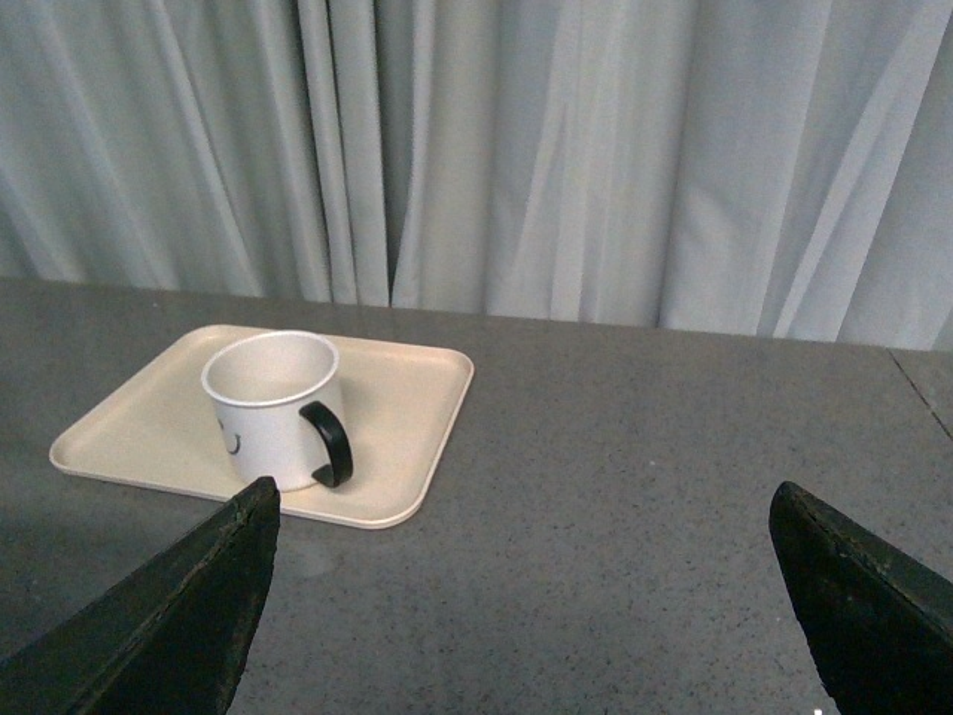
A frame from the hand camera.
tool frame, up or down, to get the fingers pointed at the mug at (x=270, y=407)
In the gripper's own frame, pointing straight at the mug at (x=270, y=407) requires the gripper to move down.

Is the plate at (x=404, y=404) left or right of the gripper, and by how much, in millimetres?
73 mm to the left to line up with the plate at (x=404, y=404).

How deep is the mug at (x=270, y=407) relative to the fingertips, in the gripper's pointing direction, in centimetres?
23.9 cm forward.

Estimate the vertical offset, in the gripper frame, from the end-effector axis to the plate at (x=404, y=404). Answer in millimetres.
For the arm to point straight at the plate at (x=404, y=404), its up/down shift in the tool frame is 222 mm down.

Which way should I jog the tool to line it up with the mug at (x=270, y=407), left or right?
left

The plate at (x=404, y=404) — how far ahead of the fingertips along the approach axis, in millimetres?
Something like 359 mm.

